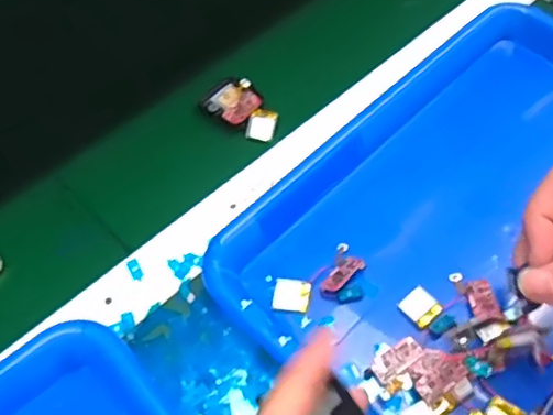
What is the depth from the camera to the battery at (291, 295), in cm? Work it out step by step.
Opposite edges: (273, 292), (310, 298)
Physical span across the view ≈ 2.3 cm
Span in the image = √((310 − 273)² + (298 − 292)²) = 37 px
Focal length ≈ 650 px
Distance from the camera = focal length × physical span / span in the image = 650 × 2.3 / 37 = 40.4 cm
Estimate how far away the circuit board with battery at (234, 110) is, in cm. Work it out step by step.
Opposite edges: (205, 97), (272, 139)
Physical span across the view ≈ 5.9 cm
Span in the image = √((272 − 205)² + (139 − 97)²) = 79 px
Distance from the camera = focal length × physical span / span in the image = 650 × 5.9 / 79 = 48.5 cm
